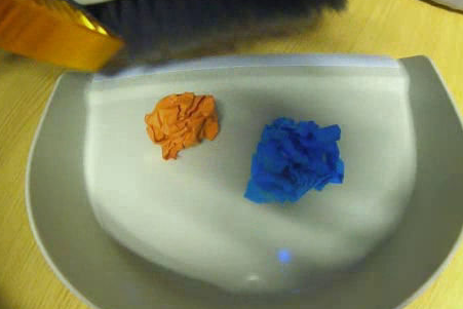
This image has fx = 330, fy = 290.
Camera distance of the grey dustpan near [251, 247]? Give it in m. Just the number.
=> 0.163
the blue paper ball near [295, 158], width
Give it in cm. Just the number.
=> 4.8
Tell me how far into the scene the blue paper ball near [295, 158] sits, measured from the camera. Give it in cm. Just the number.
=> 16.3
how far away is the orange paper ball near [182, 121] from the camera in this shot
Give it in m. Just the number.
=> 0.175
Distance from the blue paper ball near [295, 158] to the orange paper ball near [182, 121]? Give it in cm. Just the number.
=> 6.6
